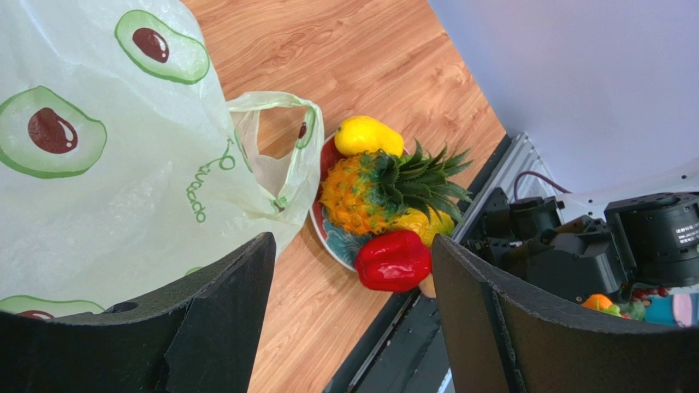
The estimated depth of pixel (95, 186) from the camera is 21.2 cm.
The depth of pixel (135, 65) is 20.6 cm.
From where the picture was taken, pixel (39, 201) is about 18.6 cm away.
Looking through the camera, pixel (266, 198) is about 39.3 cm away.
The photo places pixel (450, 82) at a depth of 71.5 cm.
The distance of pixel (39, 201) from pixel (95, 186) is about 2.9 cm.
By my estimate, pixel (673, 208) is 32.7 cm from the camera.
